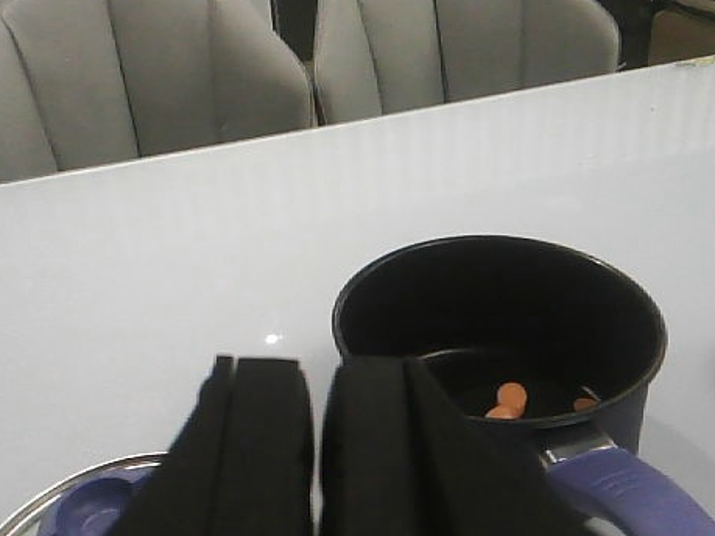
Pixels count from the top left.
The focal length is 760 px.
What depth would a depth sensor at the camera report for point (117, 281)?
64.0 cm
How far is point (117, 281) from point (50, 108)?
52.6 cm
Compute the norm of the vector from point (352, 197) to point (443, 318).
27.9 cm
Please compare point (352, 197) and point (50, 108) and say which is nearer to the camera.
Point (352, 197)
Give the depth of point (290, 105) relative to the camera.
108.6 cm
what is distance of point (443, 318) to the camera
50.0 cm
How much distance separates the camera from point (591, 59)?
119.7 cm
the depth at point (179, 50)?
110.0 cm
